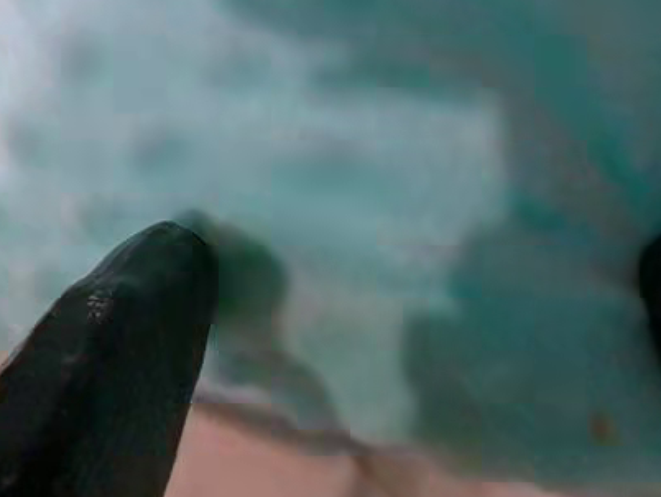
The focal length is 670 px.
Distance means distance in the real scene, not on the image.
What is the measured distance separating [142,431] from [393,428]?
0.166 feet

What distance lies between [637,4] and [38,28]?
0.095 m

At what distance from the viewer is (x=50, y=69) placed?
11.5 cm

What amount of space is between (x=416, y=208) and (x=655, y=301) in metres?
0.036

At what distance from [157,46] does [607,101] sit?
0.224 feet

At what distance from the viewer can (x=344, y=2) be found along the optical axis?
0.299 ft

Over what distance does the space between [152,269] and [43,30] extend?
0.180 ft

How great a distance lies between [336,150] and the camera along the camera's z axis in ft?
0.330

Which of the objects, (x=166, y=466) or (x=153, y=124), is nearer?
(x=166, y=466)

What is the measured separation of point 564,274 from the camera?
0.096 meters

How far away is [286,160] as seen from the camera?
0.103 metres

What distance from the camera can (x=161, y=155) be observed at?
0.359ft

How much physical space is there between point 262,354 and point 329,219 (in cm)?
2.6

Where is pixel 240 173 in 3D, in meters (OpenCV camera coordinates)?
(-0.014, -0.012, 0.106)

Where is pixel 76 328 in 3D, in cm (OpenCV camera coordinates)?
(-2.6, 0.8, 7.2)

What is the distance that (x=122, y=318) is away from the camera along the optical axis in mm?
74

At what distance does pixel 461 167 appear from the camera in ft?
0.314

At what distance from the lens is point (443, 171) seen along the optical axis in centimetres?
9.7

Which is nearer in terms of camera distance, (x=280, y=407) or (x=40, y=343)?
(x=40, y=343)

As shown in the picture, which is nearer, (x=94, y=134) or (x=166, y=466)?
(x=166, y=466)

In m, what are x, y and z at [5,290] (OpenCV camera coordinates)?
(-0.061, 0.008, 0.130)
